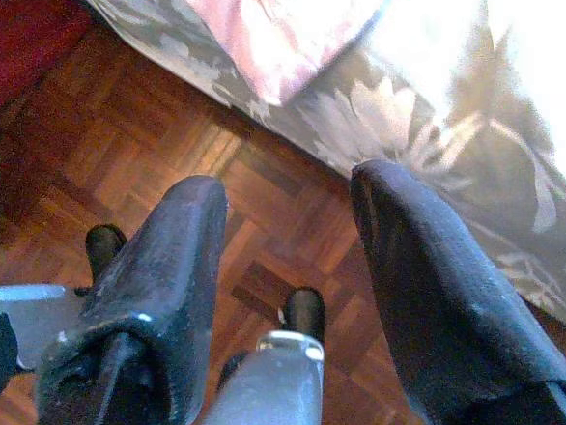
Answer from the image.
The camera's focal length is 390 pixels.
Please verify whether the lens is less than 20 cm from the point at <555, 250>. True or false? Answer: False.
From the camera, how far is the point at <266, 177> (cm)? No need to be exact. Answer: 67 cm.
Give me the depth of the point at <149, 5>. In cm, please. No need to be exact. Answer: 34 cm.
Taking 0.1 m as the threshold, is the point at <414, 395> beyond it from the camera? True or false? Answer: False.
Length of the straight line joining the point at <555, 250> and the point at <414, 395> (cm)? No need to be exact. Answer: 31 cm.
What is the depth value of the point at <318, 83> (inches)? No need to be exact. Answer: 11 in.
